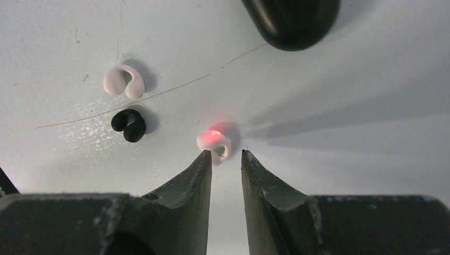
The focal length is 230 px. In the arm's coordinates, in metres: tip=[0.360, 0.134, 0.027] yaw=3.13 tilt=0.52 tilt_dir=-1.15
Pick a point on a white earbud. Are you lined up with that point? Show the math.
White earbud: pixel (215, 141)
Where the gripper would land: (230, 146)
Offset right in the image ~ -0.010 m
Offset up in the image ~ 0.004 m
Image right, in the arm's axes = (cos(yaw), sin(yaw)) = (cos(3.13), sin(3.13)) = (-1.000, 0.012)
Image up, in the arm's axes = (-sin(yaw), cos(yaw)) = (-0.012, -1.000)
Move = offset right * image right + offset up * image up = -0.010 * (-1.000, 0.012) + 0.004 * (-0.012, -1.000) = (0.010, -0.004) m
Goal = tip + move = (0.360, 0.134) + (0.010, -0.004) = (0.370, 0.130) m
Distance to move = sqrt(0.010**2 + (-0.004)**2) = 0.011 m
Lined up (within 0.02 m)? 0.011 < 0.02, so yes
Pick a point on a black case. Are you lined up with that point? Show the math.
Black case: pixel (292, 22)
Where the gripper would land: (230, 146)
Offset right in the image ~ 0.033 m
Offset up in the image ~ 0.079 m
Image right, in the arm's axes = (cos(yaw), sin(yaw)) = (cos(3.13), sin(3.13)) = (-1.000, 0.012)
Image up, in the arm's axes = (-sin(yaw), cos(yaw)) = (-0.012, -1.000)
Move = offset right * image right + offset up * image up = 0.033 * (-1.000, 0.012) + 0.079 * (-0.012, -1.000) = (-0.034, -0.079) m
Goal = tip + move = (0.360, 0.134) + (-0.034, -0.079) = (0.326, 0.055) m
Distance to move = sqrt((-0.034)**2 + (-0.079)**2) = 0.086 m
Lined up (within 0.02 m)? 0.086 >= 0.02, so no
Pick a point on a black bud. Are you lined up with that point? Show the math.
Black bud: pixel (129, 124)
Where the gripper would land: (230, 146)
Offset right in the image ~ -0.077 m
Offset up in the image ~ 0.010 m
Image right, in the arm's axes = (cos(yaw), sin(yaw)) = (cos(3.13), sin(3.13)) = (-1.000, 0.012)
Image up, in the arm's axes = (-sin(yaw), cos(yaw)) = (-0.012, -1.000)
Move = offset right * image right + offset up * image up = -0.077 * (-1.000, 0.012) + 0.010 * (-0.012, -1.000) = (0.077, -0.011) m
Goal = tip + move = (0.360, 0.134) + (0.077, -0.011) = (0.437, 0.123) m
Distance to move = sqrt(0.077**2 + (-0.011)**2) = 0.078 m
Lined up (within 0.02 m)? 0.078 >= 0.02, so no
